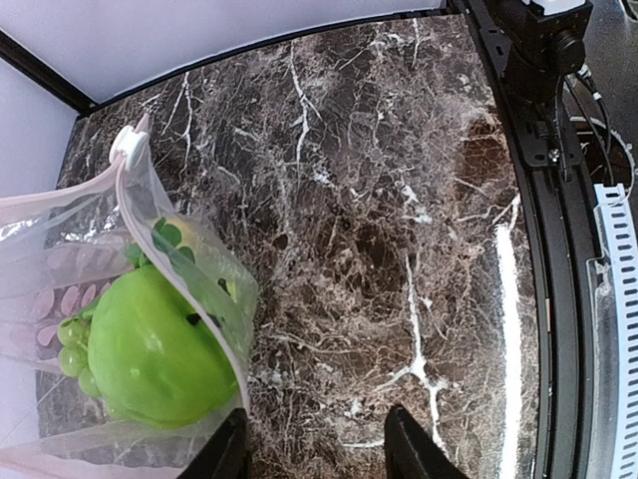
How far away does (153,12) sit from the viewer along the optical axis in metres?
0.42

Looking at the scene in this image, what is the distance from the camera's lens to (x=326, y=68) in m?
0.39

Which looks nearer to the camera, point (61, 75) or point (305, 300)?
point (305, 300)

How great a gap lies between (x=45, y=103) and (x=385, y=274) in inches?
27.35

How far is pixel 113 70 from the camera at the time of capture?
20.58 inches

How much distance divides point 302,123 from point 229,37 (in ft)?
0.88

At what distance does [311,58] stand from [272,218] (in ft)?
0.72

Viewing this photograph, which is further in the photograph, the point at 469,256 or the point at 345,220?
the point at 345,220

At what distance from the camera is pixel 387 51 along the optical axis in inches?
14.49

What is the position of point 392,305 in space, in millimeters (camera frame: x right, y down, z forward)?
(73, 58, 297)

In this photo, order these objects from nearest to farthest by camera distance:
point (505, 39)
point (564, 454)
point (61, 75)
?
1. point (564, 454)
2. point (505, 39)
3. point (61, 75)

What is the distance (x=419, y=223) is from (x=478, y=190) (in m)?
0.07

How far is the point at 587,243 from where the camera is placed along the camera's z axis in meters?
0.25

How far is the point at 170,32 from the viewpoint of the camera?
46.3cm

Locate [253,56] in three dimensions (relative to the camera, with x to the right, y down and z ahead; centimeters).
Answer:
(-8.0, -25.9, 43.0)

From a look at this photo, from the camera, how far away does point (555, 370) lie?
0.770 feet

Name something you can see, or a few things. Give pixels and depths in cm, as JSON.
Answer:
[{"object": "marble table", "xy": [399, 200], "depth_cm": 31.9}]

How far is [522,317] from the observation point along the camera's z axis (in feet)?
0.84
